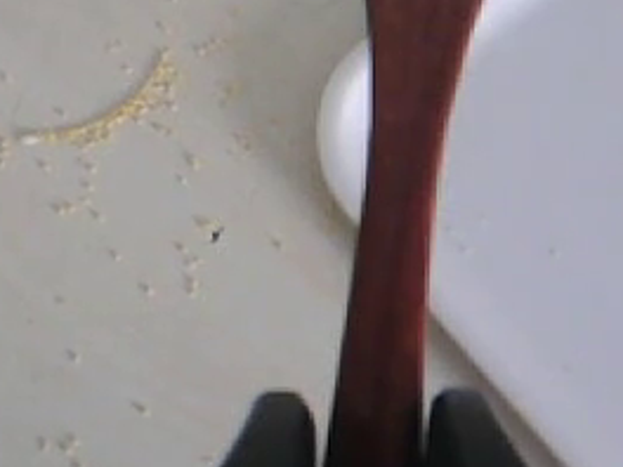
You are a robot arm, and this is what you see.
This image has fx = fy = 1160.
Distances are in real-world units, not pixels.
(1) Measure point (197, 112) to point (60, 36), straight line.
Solution: approximately 3.9 centimeters
(2) If you measured straight from point (130, 369) to point (180, 213) with a ruler, what would you get?
Solution: approximately 4.0 centimeters
(3) Less than 10 centimeters between the lens and point (130, 369)? Yes or no?
Solution: no
(4) Based on this photo, what's the distance between point (182, 413) and point (263, 449)?
Solution: approximately 17.4 centimeters
(5) depth of point (180, 213)
Solution: approximately 28.7 centimeters
(6) What's the camera's distance to point (602, 83)?
Solution: approximately 31.6 centimeters
